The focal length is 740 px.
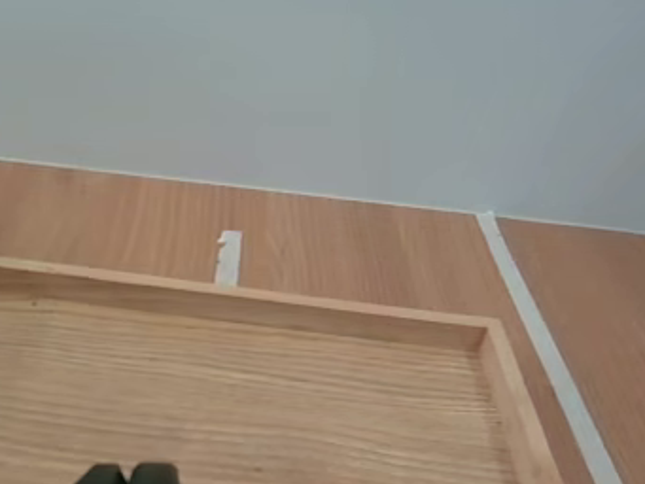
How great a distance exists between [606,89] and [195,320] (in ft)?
0.928

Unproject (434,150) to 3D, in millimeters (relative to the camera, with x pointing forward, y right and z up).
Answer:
(478, 68, 56)

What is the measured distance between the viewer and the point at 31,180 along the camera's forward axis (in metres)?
0.447

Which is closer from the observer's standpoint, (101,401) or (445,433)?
(101,401)

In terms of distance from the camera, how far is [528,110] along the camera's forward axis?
1.529 ft

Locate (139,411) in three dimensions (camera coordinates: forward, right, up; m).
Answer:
(0.283, -0.073, -0.068)

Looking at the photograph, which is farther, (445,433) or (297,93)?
(297,93)

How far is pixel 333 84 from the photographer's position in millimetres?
451

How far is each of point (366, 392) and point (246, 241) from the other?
14.2 cm

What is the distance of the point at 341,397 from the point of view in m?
0.313

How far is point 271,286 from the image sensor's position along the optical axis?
39.2 centimetres

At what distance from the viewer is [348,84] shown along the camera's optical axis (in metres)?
0.452

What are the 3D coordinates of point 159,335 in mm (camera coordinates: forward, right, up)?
(326, -74, -43)

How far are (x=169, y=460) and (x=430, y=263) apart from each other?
22.2 centimetres

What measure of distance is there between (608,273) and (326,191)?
17.7 centimetres

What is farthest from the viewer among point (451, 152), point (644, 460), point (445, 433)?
point (451, 152)

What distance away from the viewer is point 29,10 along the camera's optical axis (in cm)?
41.6

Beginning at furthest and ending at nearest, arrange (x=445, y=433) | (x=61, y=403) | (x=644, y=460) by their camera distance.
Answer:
(x=644, y=460)
(x=445, y=433)
(x=61, y=403)

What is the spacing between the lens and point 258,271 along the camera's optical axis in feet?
1.321

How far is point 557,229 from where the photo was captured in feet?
1.649

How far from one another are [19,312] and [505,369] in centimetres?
21.9

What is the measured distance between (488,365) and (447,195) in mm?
178

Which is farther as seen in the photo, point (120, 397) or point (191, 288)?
point (191, 288)
